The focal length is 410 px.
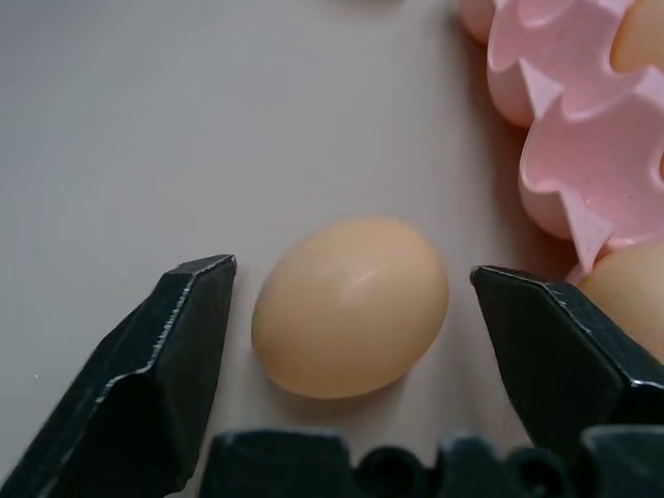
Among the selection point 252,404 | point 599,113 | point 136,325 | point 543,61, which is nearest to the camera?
point 136,325

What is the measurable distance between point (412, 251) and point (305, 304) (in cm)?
2.5

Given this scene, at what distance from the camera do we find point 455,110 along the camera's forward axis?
0.485 ft

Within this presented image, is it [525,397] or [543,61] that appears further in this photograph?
[543,61]

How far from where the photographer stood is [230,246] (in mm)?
108

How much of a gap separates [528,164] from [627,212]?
27mm

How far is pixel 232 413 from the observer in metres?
0.090

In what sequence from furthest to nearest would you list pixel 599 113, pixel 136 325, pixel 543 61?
pixel 543 61 > pixel 599 113 > pixel 136 325

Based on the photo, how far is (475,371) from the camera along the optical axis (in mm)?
101

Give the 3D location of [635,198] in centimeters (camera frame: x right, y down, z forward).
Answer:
(8.1, -1.3, 10.6)

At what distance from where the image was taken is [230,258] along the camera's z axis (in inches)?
3.94

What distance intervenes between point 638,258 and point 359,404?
6.6cm

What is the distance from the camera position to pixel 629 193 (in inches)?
4.24

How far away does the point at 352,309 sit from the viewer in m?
0.077

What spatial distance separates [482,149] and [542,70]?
0.109 ft

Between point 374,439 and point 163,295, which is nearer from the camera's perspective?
point 163,295

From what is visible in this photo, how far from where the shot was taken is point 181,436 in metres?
0.064

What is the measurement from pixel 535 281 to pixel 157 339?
0.067m

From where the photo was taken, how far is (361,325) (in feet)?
0.253

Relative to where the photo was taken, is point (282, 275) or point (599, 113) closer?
point (282, 275)

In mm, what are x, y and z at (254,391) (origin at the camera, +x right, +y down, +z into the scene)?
(-16, 33, 93)

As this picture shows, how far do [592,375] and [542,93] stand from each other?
8.3cm

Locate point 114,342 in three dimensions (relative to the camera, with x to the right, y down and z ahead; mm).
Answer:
(-32, 14, 61)
